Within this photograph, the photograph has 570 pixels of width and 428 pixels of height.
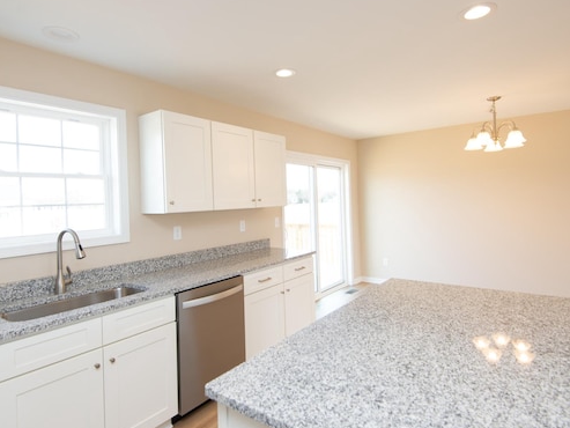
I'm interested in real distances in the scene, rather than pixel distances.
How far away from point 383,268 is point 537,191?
234 cm

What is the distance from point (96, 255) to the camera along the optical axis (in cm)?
243

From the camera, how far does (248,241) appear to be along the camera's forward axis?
375 cm

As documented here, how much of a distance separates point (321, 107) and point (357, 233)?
2755mm

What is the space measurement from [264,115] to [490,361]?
3370mm

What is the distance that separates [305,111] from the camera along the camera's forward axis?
3904mm

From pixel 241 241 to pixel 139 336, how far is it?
1.73 m

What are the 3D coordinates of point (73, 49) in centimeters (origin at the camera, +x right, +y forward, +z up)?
(-135, 218, 106)

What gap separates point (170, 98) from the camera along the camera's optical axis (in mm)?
2958

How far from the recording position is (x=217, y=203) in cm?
298

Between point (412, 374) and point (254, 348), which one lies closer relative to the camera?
point (412, 374)

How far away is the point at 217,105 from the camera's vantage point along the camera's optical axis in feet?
11.2

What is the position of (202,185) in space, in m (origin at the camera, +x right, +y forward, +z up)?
(-0.67, 2.84, 0.23)

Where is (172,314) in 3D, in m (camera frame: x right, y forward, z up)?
(-0.70, 2.20, -0.62)

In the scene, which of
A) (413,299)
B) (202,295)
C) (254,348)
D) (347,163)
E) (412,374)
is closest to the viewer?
(412,374)

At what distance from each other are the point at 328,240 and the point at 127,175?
3.45 meters

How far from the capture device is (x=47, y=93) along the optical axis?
2.20 meters

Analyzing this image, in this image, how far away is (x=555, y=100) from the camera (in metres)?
3.84

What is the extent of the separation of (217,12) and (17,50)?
1.29 m

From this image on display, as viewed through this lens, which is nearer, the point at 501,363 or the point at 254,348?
the point at 501,363

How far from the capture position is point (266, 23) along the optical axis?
197cm

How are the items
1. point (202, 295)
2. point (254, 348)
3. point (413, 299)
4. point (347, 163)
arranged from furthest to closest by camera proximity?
point (347, 163) > point (254, 348) > point (202, 295) > point (413, 299)

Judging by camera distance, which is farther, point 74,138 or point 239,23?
point 74,138
